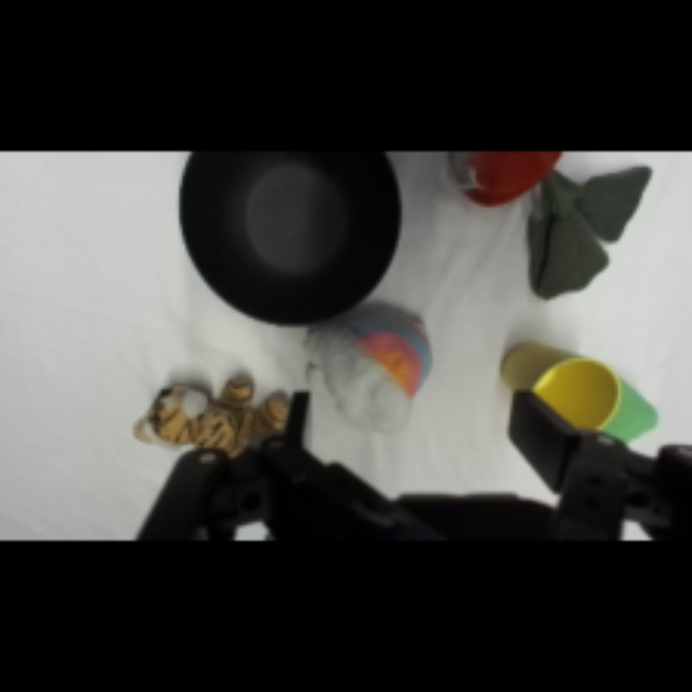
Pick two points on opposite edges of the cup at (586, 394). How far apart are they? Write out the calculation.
True span ≈ 16.1 cm
Edge pixels: (515, 351), (647, 430)
Span in pixels = √((647 - 515)² + (430 - 351)²) = 154 px
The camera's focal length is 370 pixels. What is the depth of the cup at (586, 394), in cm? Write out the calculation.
Distance from the camera = focal length · true span / span in pixels = 370 · 16.1 / 154 = 38.7 cm
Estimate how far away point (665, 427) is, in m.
0.429
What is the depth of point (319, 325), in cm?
38.0
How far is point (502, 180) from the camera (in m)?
0.286
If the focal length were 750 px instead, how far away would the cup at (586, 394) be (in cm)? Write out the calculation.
Distance from the camera = focal length · true span / span in pixels = 750 · 16.1 / 154 = 78.4 cm
